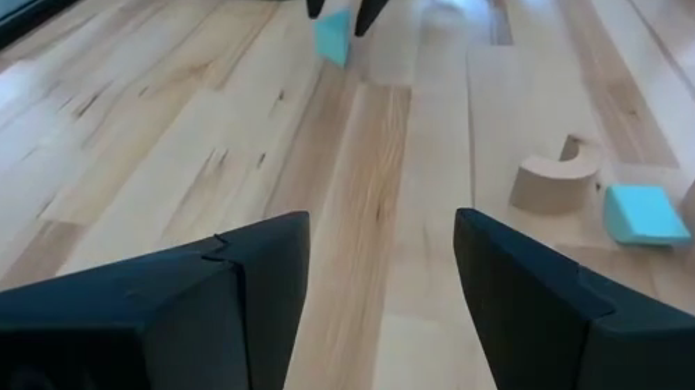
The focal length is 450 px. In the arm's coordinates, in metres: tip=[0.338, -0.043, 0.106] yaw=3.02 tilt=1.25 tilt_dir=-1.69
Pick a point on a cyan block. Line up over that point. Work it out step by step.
Cyan block: pixel (642, 222)
Spot straight below the gripper: below the picture
Offset right in the picture ≈ 0.149 m
Offset up in the picture ≈ 0.089 m
Picture right, in the arm's axes = (cos(yaw), sin(yaw)) = (cos(3.02), sin(3.02)) = (-0.993, 0.121)
Picture up, in the arm's axes = (-sin(yaw), cos(yaw)) = (-0.121, -0.993)
Move = offset right × picture right + offset up × picture up = 0.149 × (-0.993, 0.121) + 0.089 × (-0.121, -0.993) = (-0.159, -0.070) m
Target = tip + move = (0.338, -0.043) + (-0.159, -0.070) = (0.179, -0.113) m
Distance to move = √((-0.159)² + (-0.070)²) = 0.174 m
Already lined up (within 0.02 m)? 0.174 ≥ 0.02, so no
